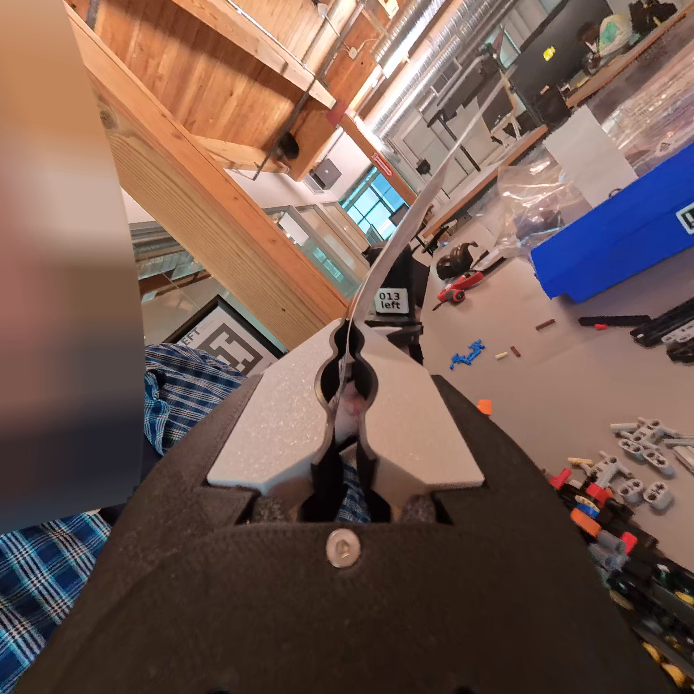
(1) In the actual world, the thin curved strip @ <398, 240> is how far from the spot at <620, 311>? Use a full sentence.
Solution: The distance from the thin curved strip @ <398, 240> to the spot at <620, 311> is 343 millimeters.
(2) how about the thin curved strip @ <398, 240>, is it farther than 63 millimeters from the camera
Yes or no?
Solution: Yes
(3) Tell me the distance from the viewpoint to the spot at <191, 128>. Use a full sentence.
Solution: The range from the camera to the spot at <191, 128> is 3265 millimeters.
(4) Tell me how far into the scene the spot at <9, 640> sits, measured from the camera. Use a full sentence.
Solution: From the lens, the spot at <9, 640> is about 180 millimeters away.
